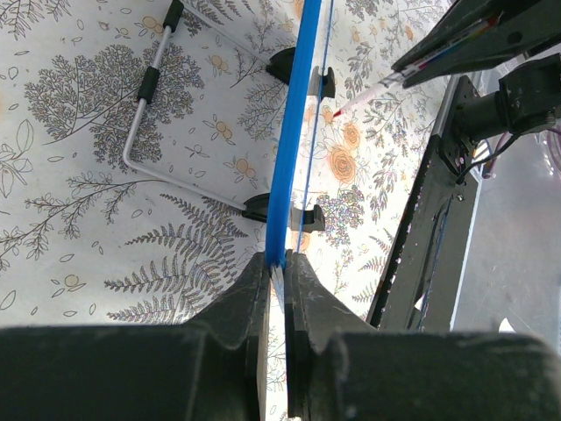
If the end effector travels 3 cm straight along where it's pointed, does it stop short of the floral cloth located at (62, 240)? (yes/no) yes
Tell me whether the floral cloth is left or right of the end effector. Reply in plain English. Going by the photo, left.
